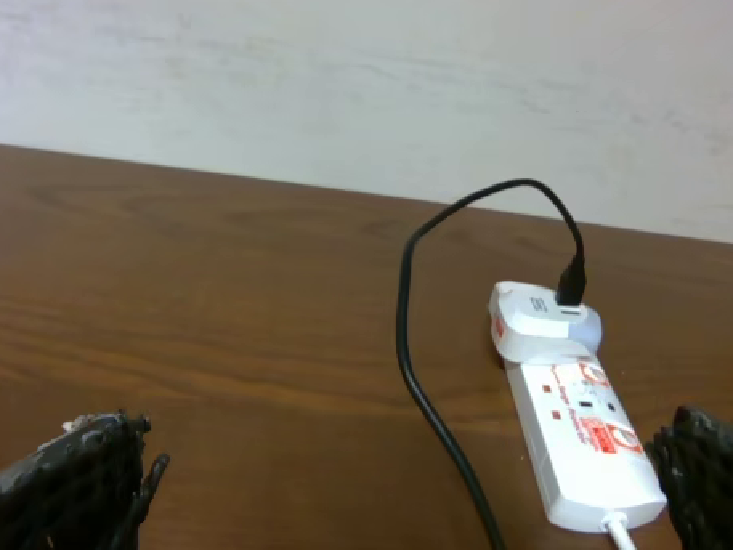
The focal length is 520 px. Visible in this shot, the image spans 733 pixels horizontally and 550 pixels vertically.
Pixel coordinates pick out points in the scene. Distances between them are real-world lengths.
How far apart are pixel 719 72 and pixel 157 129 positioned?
0.61 metres

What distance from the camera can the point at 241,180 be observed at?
0.61m

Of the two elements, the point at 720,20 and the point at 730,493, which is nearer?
the point at 730,493

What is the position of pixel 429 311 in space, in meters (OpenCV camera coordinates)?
(0.051, 0.030, 0.418)

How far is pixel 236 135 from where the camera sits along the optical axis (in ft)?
1.95

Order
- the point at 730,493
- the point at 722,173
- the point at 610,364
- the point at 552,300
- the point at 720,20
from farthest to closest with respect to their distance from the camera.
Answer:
the point at 722,173 → the point at 720,20 → the point at 610,364 → the point at 552,300 → the point at 730,493

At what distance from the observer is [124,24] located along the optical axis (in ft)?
1.77

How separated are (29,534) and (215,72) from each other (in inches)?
22.19

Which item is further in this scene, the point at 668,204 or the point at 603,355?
the point at 668,204

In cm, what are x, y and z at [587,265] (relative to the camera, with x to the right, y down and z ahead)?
(22.9, -1.0, 52.6)

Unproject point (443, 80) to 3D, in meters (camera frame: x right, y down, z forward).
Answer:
(0.083, -0.208, 0.551)

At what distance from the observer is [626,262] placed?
21.23 inches

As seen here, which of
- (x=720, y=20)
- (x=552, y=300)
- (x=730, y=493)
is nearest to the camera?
(x=730, y=493)

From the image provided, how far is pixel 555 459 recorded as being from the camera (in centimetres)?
27.3

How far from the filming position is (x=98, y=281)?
1.348ft

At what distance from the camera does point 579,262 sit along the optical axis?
33.8cm

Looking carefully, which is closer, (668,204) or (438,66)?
(438,66)

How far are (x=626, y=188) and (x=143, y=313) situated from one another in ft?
1.75

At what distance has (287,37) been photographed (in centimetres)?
53.7

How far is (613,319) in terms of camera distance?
44.3cm

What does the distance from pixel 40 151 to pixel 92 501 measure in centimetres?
66.4

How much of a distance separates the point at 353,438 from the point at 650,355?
25.6 centimetres

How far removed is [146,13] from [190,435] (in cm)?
44.5
